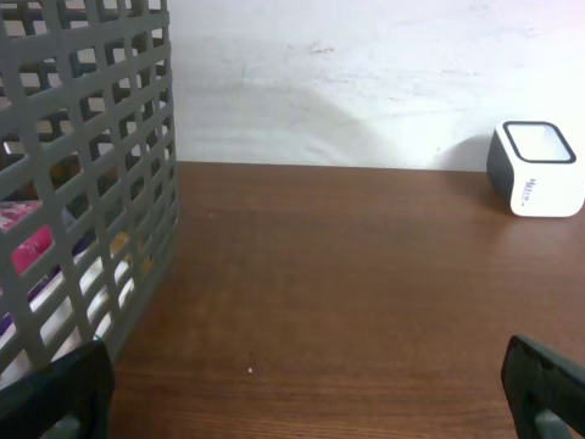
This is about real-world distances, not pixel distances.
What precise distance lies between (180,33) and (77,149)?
0.419 metres

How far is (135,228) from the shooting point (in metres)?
0.310

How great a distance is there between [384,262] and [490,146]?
10.82 inches

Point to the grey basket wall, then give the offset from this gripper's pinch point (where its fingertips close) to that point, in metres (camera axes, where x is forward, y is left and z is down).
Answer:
(54, 159), offset (0.097, 0.116, -0.063)

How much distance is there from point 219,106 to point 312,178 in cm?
18.1

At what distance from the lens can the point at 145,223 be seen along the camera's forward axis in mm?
328

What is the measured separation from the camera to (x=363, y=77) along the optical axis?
56.4 centimetres

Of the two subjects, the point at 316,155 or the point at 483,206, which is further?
the point at 316,155

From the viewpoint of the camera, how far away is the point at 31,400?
0.071 meters

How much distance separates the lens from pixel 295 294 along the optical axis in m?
0.371

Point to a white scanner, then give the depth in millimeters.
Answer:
[538, 170], 462 millimeters

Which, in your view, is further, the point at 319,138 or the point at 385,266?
the point at 319,138

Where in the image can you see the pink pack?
(32, 249)

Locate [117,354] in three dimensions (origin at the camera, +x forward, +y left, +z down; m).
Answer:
(0.306, 0.133, 0.103)

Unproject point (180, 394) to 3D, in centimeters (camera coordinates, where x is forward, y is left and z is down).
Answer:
(28.3, 7.9, 12.4)

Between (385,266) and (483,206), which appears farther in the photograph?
(483,206)

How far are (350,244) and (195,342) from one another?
199 mm

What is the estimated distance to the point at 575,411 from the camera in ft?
0.221

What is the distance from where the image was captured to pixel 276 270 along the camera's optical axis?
0.405 metres

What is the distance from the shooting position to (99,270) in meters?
0.258
